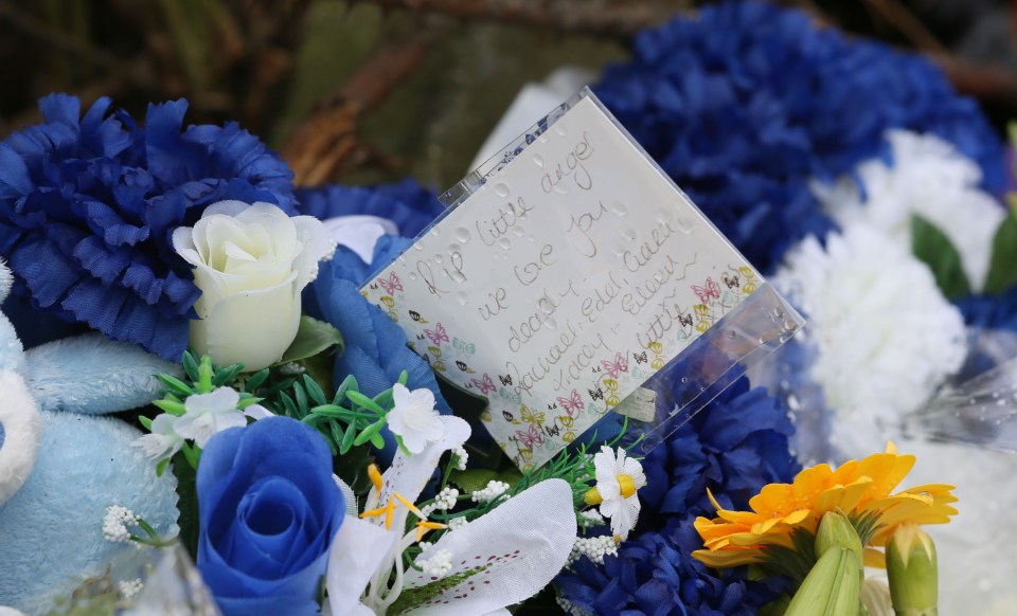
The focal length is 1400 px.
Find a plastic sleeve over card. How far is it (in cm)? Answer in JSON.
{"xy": [581, 289], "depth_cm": 46.0}
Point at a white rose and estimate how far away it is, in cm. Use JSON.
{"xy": [249, 279], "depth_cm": 42.6}
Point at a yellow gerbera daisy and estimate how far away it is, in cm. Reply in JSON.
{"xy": [822, 500], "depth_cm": 43.6}
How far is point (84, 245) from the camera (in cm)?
42.3
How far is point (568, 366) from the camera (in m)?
0.463
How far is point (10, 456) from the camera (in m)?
0.391
